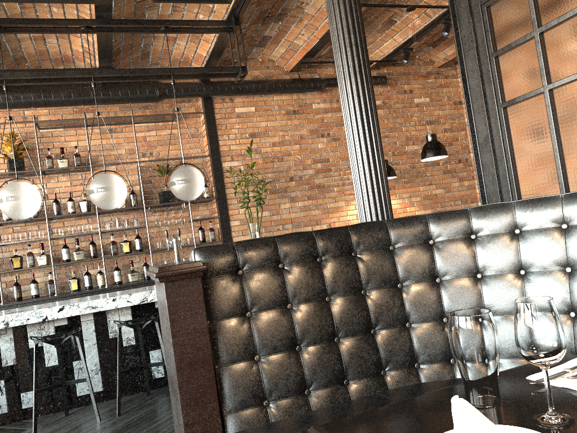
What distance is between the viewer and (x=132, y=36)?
5577 millimetres

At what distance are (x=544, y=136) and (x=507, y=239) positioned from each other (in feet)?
2.86

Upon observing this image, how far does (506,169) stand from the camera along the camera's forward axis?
2.92 metres

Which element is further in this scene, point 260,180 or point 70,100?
point 260,180

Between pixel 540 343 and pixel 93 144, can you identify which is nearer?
pixel 540 343

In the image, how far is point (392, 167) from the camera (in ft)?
24.7

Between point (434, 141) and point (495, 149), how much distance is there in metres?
2.32

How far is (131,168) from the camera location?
21.8 feet

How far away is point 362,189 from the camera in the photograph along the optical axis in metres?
2.84

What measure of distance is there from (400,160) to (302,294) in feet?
19.1

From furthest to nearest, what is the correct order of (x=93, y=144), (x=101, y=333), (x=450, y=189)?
1. (x=450, y=189)
2. (x=93, y=144)
3. (x=101, y=333)

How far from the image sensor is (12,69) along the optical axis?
18.3 feet

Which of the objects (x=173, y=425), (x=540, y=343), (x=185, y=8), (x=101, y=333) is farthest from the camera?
(x=185, y=8)

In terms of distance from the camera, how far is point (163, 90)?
619cm

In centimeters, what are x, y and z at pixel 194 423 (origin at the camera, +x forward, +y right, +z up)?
(183, -34, -76)

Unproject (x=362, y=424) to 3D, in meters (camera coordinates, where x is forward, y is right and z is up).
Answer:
(1.12, 0.17, -0.47)

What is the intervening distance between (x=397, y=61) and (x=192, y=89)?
329cm

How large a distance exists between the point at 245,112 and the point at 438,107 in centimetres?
314

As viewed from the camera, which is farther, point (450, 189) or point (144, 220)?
point (450, 189)

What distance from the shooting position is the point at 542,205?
207 cm

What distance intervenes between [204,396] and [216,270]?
0.48 meters

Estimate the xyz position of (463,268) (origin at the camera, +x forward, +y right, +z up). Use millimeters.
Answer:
(2194, 768, -229)

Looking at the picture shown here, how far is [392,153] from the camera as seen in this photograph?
7.53m
